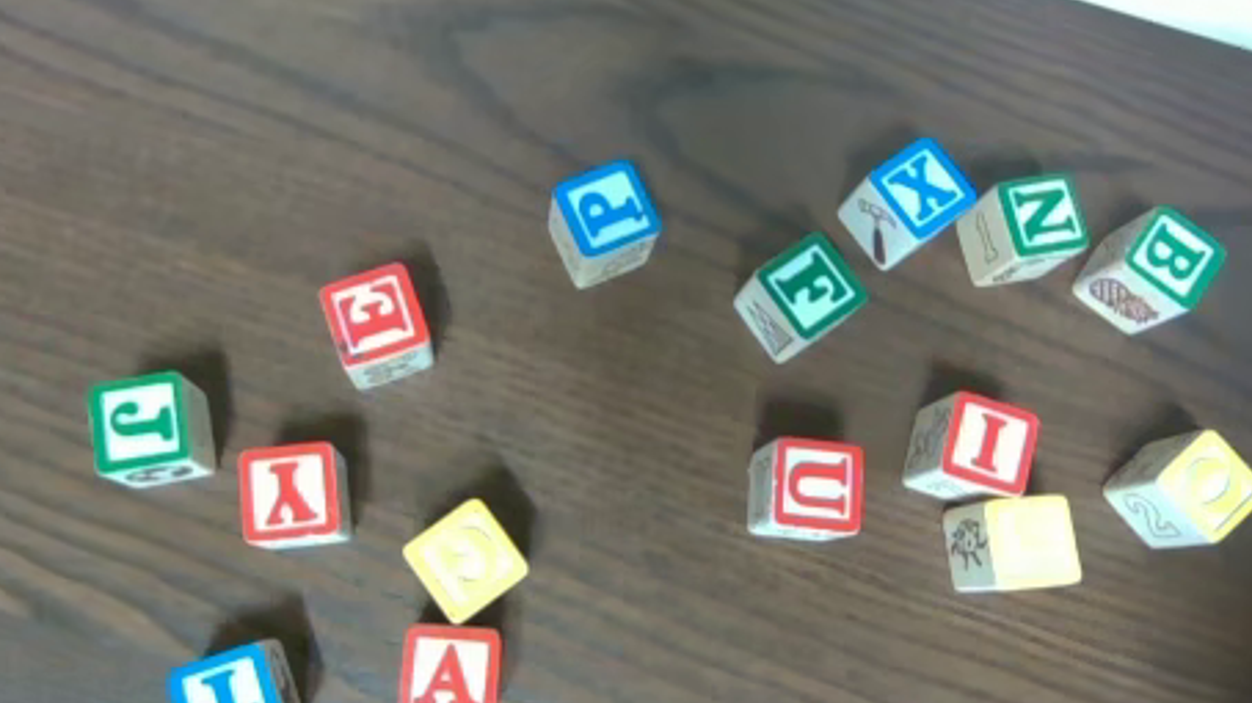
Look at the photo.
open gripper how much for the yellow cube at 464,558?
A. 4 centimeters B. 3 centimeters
B

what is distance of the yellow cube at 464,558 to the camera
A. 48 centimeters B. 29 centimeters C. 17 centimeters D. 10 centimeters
B

